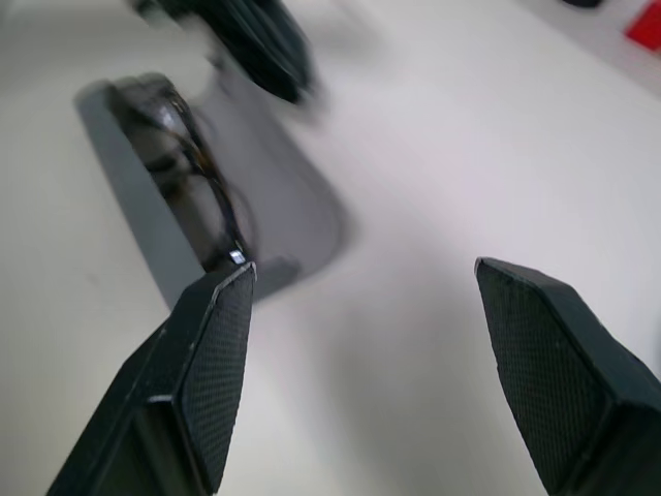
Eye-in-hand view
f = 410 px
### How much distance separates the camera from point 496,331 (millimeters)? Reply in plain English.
In camera coordinates, point 496,331 has a depth of 92 mm.

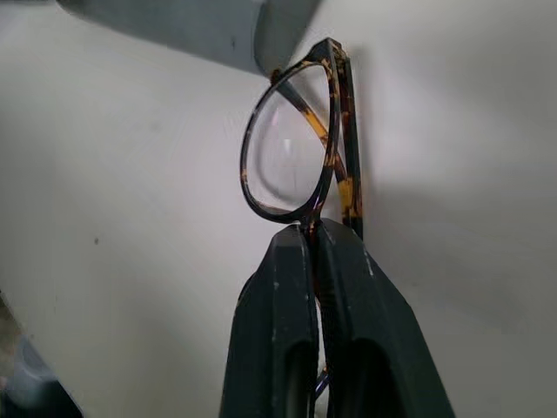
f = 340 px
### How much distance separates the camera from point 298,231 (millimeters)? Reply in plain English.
In camera coordinates, point 298,231 has a depth of 89 mm.

